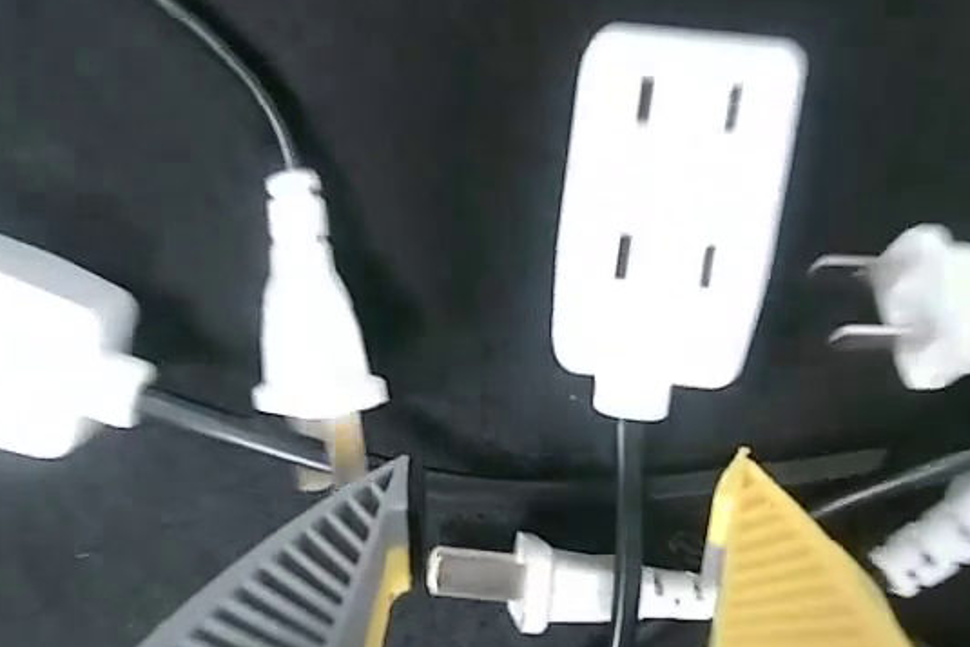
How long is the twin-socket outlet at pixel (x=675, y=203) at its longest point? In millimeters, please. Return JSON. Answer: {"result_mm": 56}
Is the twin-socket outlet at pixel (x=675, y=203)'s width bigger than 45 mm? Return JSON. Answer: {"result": false}
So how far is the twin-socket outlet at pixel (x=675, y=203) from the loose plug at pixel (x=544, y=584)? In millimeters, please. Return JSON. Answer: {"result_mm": 68}
